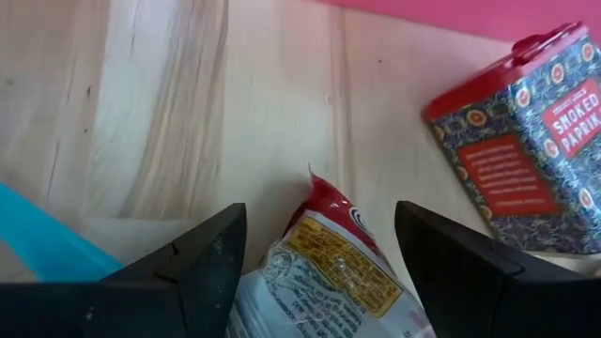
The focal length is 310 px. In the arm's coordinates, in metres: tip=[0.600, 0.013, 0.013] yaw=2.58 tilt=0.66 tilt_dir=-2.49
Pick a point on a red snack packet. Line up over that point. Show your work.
Red snack packet: at (323, 268)
Going straight down, the gripper lands at: (329, 219)
Error right in the image ≈ -0.011 m
Error up in the image ≈ -0.015 m
Image right, in the arm's axes = (cos(yaw), sin(yaw)) = (cos(2.58), sin(2.58)) = (-0.846, 0.533)
Image up, in the arm's axes = (-sin(yaw), cos(yaw)) = (-0.533, -0.846)
Move = error right · image right + error up · image up = -0.011 · (-0.846, 0.533) + (-0.015) · (-0.533, -0.846) = (0.017, 0.007) m
Target = tip + move = (0.600, 0.013) + (0.017, 0.007) = (0.617, 0.020) m
Length of the move = √(0.017² + 0.007²) = 0.018 m
Lined up before moving (within 0.02 m)? 0.018 < 0.02, so yes
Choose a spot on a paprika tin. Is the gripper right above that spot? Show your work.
Paprika tin: at (526, 141)
Going straight down, the gripper lands at: (329, 219)
Error right in the image ≈ 0.070 m
Error up in the image ≈ 0.029 m
Image right, in the arm's axes = (cos(yaw), sin(yaw)) = (cos(2.58), sin(2.58)) = (-0.846, 0.533)
Image up, in the arm's axes = (-sin(yaw), cos(yaw)) = (-0.533, -0.846)
Move = error right · image right + error up · image up = 0.070 · (-0.846, 0.533) + 0.029 · (-0.533, -0.846) = (-0.075, 0.013) m
Target = tip + move = (0.600, 0.013) + (-0.075, 0.013) = (0.525, 0.026) m
Length of the move = √((-0.075)² + 0.013²) = 0.076 m
Lined up (within 0.02 m)? 0.076 ≥ 0.02, so no
